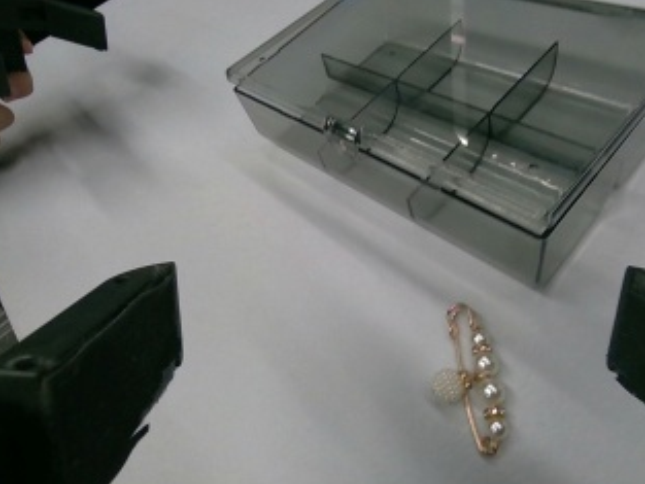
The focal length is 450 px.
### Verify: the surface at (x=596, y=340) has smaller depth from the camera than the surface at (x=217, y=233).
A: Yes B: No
A

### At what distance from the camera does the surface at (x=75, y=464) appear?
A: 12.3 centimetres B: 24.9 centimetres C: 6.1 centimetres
C

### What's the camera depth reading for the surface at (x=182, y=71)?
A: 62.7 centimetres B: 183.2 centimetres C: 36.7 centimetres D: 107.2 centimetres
C

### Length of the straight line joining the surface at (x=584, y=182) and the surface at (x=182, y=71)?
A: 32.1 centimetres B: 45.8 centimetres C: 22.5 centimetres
A

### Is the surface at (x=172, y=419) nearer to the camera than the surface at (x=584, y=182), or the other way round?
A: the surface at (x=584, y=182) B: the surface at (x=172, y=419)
A

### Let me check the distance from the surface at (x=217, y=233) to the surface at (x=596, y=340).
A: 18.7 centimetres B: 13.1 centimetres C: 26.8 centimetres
A

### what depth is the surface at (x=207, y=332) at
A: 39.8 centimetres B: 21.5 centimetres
B

